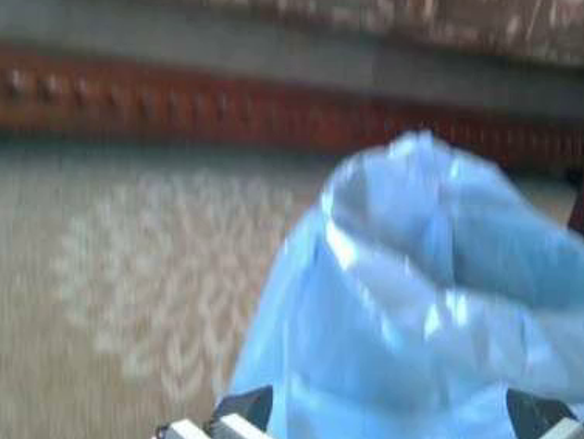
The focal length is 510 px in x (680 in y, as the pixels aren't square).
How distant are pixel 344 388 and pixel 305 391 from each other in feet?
0.075

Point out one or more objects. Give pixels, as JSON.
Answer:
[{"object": "garbage bag", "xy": [437, 293]}]

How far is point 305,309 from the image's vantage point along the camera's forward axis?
0.286m

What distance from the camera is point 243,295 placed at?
2.320 feet

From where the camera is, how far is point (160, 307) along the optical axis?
26.02 inches

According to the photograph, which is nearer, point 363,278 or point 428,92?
point 363,278

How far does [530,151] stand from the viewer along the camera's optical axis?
1099 mm

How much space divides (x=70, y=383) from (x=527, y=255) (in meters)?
0.461

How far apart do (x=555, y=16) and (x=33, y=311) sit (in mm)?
907

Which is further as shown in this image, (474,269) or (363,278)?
(474,269)

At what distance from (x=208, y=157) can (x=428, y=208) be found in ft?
2.195

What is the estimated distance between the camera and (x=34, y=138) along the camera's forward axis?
0.903 metres

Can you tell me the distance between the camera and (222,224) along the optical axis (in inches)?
32.56

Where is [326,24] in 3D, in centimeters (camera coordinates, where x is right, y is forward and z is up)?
(5.5, 77.8, 22.5)

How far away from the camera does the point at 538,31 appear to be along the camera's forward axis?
0.883 meters

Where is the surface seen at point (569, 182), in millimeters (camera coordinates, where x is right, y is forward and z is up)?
(733, 1242, 76)

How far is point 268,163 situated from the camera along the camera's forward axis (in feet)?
3.379

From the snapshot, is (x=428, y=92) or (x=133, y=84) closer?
(x=133, y=84)
